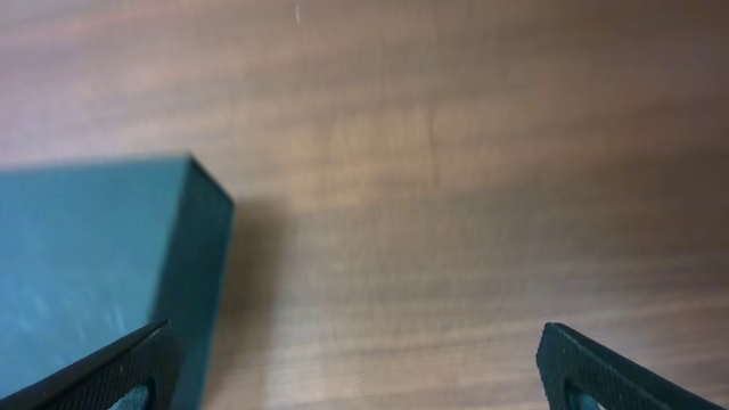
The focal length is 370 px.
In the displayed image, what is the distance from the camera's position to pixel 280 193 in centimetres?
35.2

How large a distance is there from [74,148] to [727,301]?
0.622m

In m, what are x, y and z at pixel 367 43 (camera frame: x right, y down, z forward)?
(0.007, -0.185, 0.427)

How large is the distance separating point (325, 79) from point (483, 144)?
18.7cm

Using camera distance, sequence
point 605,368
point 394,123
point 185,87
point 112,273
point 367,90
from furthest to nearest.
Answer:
point 185,87, point 367,90, point 394,123, point 112,273, point 605,368

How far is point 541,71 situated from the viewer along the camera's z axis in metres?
0.374

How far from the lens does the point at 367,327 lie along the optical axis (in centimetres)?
28.7

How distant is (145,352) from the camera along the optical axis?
0.261 feet

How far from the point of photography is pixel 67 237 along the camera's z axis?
26.4 cm

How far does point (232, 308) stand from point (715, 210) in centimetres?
39.6

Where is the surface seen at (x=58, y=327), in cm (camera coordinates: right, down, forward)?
(-19.3, 7.9, 23.4)

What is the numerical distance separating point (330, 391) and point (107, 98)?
431 millimetres

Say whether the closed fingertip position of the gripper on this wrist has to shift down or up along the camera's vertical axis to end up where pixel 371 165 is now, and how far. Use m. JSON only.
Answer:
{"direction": "up", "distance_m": 0.071}

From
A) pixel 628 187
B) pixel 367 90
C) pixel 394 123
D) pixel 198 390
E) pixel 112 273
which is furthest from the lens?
pixel 367 90

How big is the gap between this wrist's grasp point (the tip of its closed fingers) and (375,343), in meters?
0.199

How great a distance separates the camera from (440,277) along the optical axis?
0.971 feet

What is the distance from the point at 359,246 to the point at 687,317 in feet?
0.798

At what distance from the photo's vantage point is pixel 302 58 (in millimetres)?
431

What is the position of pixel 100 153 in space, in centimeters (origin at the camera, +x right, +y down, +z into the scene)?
(-29.1, -5.7, 40.9)

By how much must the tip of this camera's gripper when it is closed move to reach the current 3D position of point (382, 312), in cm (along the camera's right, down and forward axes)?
(1.7, 5.1, 19.5)

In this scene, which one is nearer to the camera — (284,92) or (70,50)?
(284,92)

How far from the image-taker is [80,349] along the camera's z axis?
0.225 metres

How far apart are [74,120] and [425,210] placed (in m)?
0.430

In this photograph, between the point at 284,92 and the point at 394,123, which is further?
the point at 284,92

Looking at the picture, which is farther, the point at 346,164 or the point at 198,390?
the point at 346,164

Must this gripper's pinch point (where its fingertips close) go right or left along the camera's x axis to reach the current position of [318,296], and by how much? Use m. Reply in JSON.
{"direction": "left", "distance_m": 0.035}

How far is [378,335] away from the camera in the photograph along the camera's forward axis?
28.3 cm
